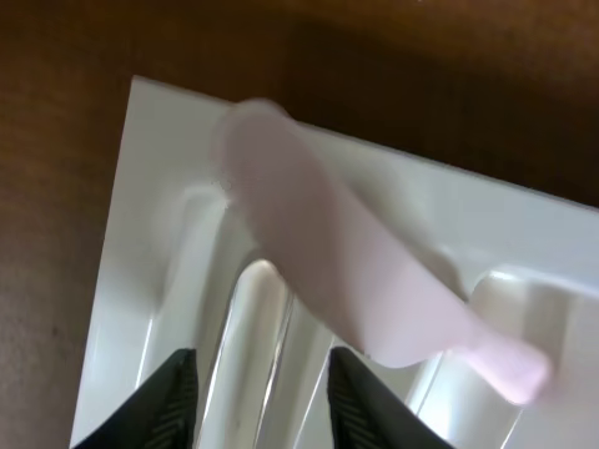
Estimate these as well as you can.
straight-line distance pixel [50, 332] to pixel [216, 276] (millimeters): 77
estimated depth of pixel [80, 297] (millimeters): 156
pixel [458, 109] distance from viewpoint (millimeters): 143
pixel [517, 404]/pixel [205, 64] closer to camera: pixel [205, 64]
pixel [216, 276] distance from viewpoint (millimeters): 153
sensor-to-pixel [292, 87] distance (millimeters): 139
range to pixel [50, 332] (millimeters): 160
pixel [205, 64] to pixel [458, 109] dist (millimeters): 88
